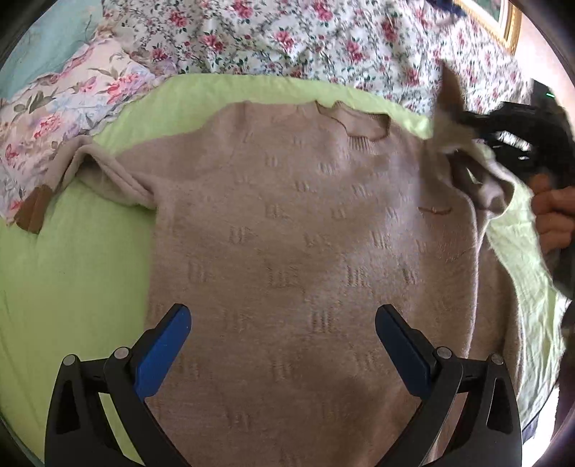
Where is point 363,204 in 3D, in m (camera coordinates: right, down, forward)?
(0.084, -0.039, 0.222)

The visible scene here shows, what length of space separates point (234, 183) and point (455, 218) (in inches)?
11.16

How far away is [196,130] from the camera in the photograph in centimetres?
26.3

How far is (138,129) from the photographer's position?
257 millimetres

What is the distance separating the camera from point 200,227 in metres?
0.184

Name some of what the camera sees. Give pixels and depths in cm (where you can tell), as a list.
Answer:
- brown cuff (34, 212)
- beige knit sweater (309, 230): 19.8 cm
- floral pillow (61, 108)
- floral quilt (323, 47)
- green sheet (68, 280)

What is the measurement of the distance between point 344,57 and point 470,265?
0.425 meters

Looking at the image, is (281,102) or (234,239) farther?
(281,102)

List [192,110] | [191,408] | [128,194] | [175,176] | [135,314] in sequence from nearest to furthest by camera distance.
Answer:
1. [191,408]
2. [135,314]
3. [128,194]
4. [175,176]
5. [192,110]

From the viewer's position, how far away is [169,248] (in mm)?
170

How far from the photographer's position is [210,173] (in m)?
0.218

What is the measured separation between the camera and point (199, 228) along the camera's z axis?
0.184m

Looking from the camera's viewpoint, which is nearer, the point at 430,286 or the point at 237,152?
the point at 430,286

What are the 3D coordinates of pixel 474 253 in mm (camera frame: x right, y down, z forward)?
(234, 14, 197)

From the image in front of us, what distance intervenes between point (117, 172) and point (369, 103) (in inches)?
16.98

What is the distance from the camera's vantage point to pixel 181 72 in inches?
13.59

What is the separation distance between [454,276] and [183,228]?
27.9 centimetres

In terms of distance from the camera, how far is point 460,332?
141 mm
